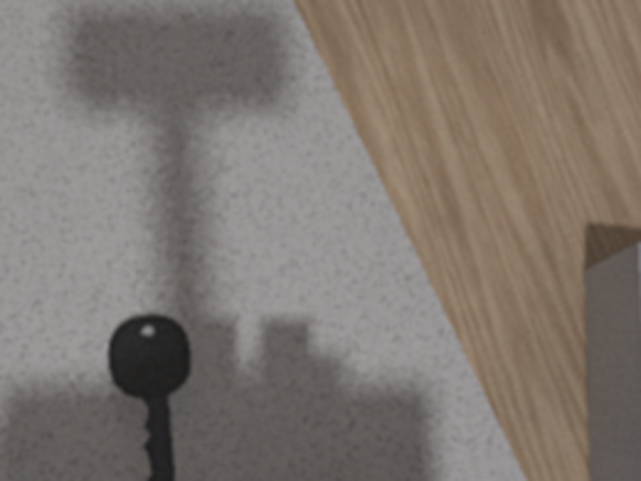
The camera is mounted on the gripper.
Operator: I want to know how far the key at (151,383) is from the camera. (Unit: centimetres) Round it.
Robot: about 22 cm
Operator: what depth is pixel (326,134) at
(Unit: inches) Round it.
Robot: about 10 in
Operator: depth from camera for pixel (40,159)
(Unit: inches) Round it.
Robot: about 9 in
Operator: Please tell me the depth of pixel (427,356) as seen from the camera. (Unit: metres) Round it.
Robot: about 0.24 m
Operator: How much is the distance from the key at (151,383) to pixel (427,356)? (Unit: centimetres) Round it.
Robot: about 8 cm
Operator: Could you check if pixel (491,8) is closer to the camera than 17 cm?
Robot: no
